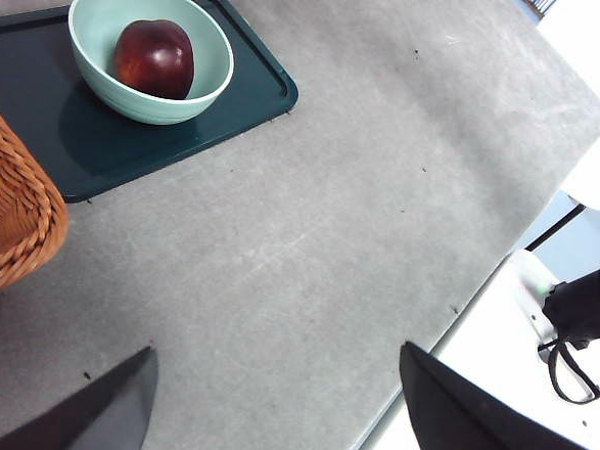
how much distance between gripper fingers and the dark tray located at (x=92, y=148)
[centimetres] 28.7 centimetres
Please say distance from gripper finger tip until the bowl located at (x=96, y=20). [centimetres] 34.0 centimetres
